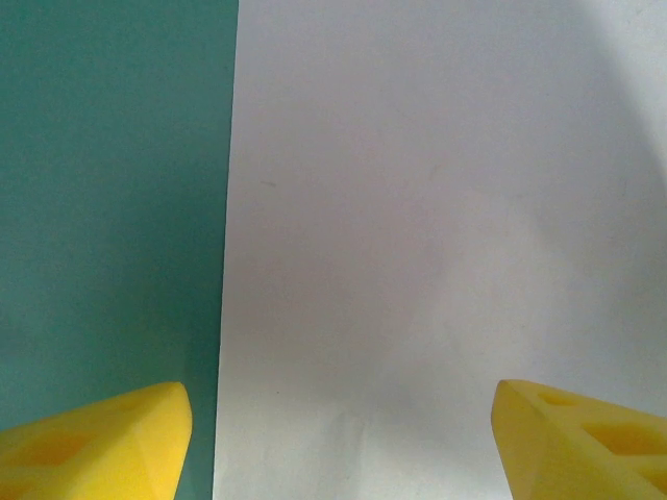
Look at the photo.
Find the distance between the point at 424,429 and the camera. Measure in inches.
The camera is 5.1 inches from the point at 424,429.

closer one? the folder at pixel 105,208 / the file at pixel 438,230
The folder is closer to the camera.

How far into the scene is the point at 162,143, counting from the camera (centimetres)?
9.5 centimetres.

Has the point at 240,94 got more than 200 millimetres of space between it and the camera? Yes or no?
no

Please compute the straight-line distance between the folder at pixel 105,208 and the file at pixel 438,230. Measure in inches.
About 3.5 inches apart.

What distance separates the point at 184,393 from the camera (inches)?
Estimated at 3.6 inches.

